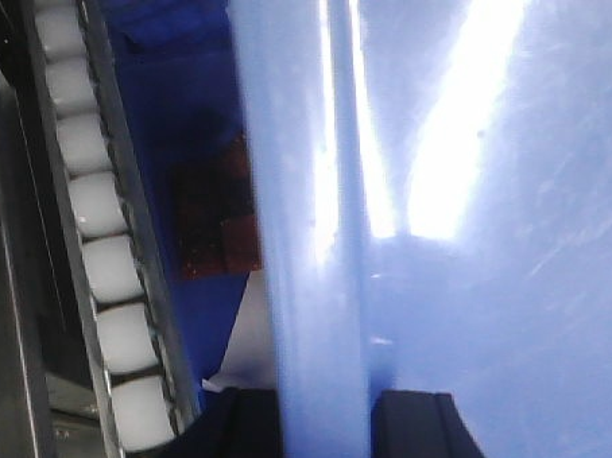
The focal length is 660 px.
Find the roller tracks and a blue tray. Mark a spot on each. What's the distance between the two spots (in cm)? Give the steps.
Roller tracks: pixel (97, 217), depth ~ 32.9 cm
Blue tray: pixel (554, 270), depth ~ 14.8 cm
Difference across the image ~ 16.5 cm
Depth difference = 32.9 - 14.8 = 18.1 cm
Straight-line distance = sqrt(difference across the image**2 + depth difference**2) = sqrt(16.5**2 + 18.1**2) = 24.5 cm
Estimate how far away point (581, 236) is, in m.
0.147
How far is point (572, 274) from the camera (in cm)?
14.9
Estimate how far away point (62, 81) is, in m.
0.355
